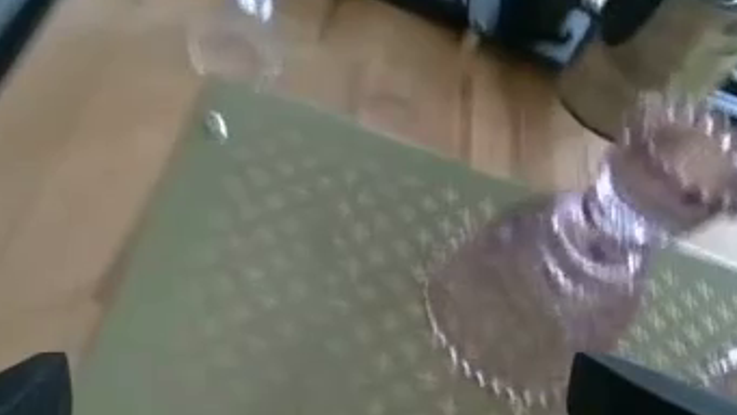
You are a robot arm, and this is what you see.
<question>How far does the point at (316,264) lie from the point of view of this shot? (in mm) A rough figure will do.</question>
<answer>239 mm.</answer>
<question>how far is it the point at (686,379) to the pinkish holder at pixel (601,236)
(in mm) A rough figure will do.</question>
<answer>95 mm.</answer>
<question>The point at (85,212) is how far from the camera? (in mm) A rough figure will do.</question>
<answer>390 mm.</answer>
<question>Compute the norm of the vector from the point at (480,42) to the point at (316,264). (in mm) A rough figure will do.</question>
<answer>436 mm.</answer>
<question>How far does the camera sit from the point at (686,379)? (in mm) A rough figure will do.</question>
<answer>270 mm.</answer>
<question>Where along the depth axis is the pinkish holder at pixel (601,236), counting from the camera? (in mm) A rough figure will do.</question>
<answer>211 mm.</answer>
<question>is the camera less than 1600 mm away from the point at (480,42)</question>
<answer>Yes.</answer>
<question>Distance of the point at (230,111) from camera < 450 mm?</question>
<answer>Yes.</answer>
